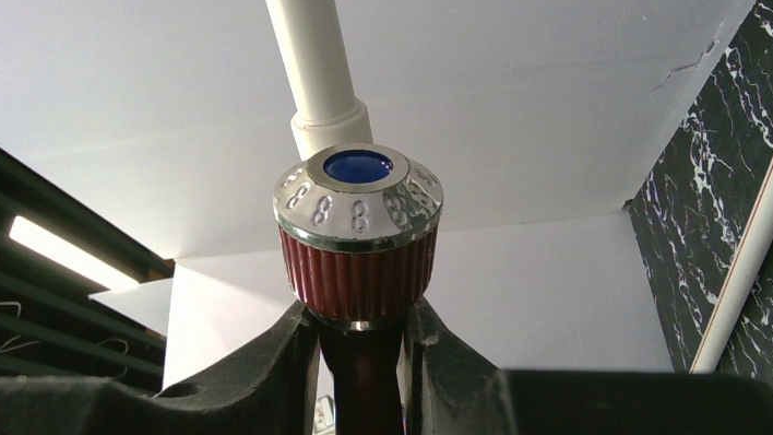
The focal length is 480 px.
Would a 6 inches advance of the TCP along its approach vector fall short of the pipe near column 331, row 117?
nope
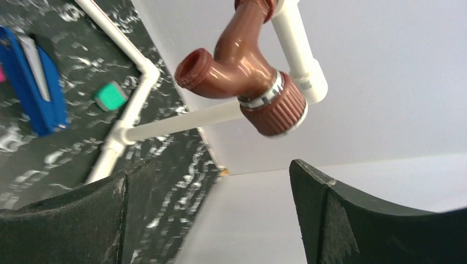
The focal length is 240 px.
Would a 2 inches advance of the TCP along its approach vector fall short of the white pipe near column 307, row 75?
yep
